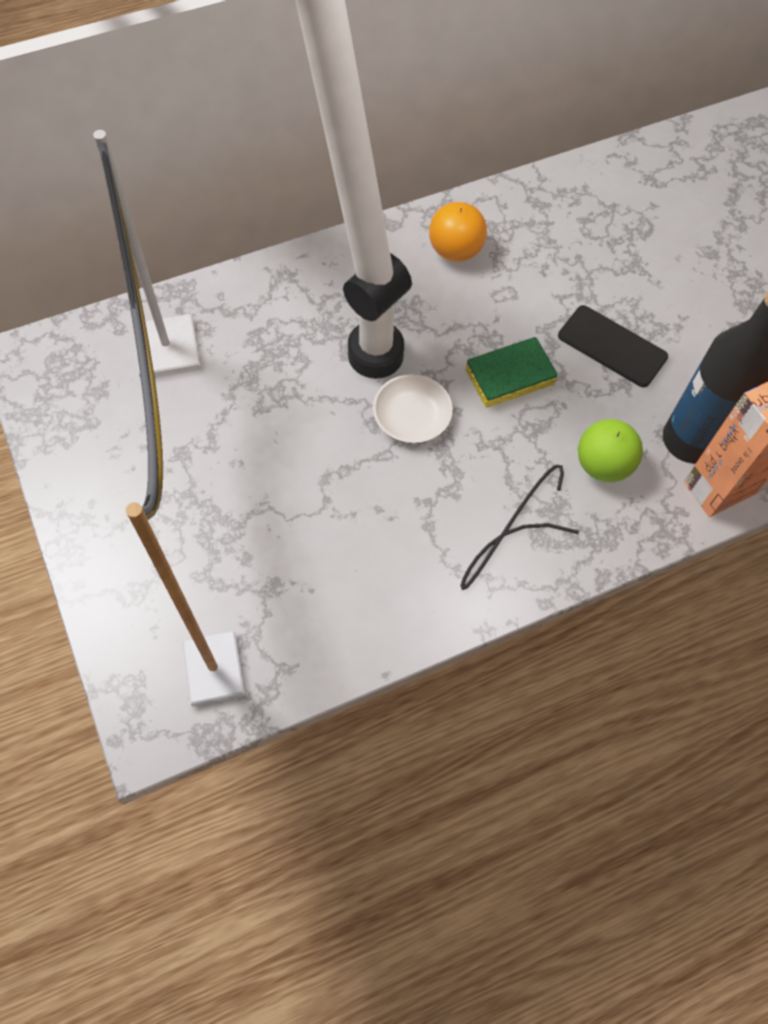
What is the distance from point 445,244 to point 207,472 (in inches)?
17.91

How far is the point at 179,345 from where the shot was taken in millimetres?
1253

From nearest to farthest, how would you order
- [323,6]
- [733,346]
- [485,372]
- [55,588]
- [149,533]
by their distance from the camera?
1. [149,533]
2. [323,6]
3. [733,346]
4. [55,588]
5. [485,372]

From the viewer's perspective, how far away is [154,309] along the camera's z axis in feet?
3.874

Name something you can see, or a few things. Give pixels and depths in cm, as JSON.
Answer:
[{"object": "sponge", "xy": [511, 372], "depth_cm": 123.6}]

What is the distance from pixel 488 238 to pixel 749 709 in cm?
116.7

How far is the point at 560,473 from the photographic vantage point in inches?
47.07

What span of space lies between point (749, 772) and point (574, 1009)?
1.888 ft

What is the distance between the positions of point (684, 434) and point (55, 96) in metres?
0.877

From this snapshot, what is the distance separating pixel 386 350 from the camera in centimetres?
122.8

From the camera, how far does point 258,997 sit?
170.1 cm

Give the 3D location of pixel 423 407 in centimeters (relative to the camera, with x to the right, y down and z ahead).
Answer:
(5.2, -13.7, 123.3)

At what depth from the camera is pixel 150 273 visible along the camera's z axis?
1473mm

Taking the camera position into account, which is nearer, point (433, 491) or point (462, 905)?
point (433, 491)

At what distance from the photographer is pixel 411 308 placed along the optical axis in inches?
51.45

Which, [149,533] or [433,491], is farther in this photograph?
[433,491]

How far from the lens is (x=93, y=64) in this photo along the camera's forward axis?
1133mm

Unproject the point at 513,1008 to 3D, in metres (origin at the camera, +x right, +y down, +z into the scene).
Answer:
(0.235, 0.900, 1.703)
